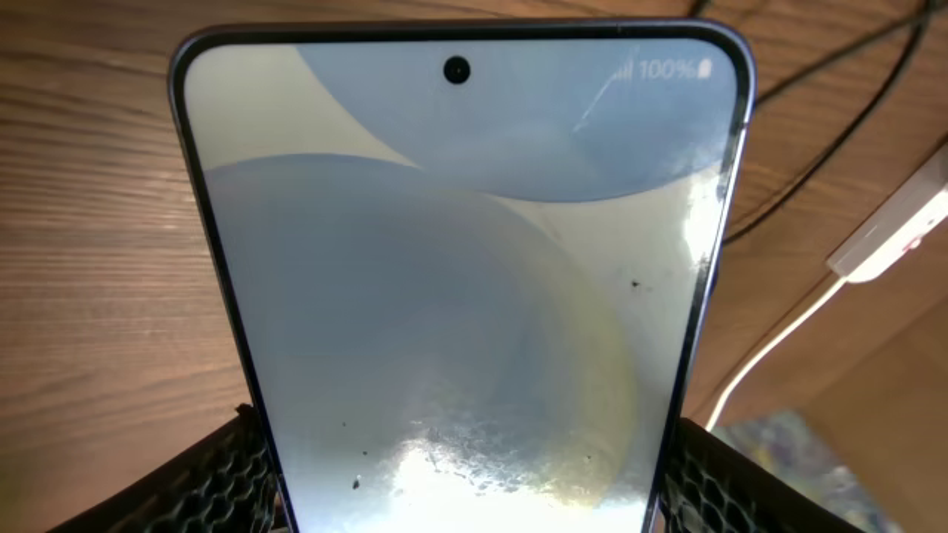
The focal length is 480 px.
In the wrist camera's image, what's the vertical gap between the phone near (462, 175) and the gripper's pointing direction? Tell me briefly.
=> A correction of 5.5 cm up.
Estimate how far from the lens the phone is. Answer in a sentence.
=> I'd estimate 6.5 cm.
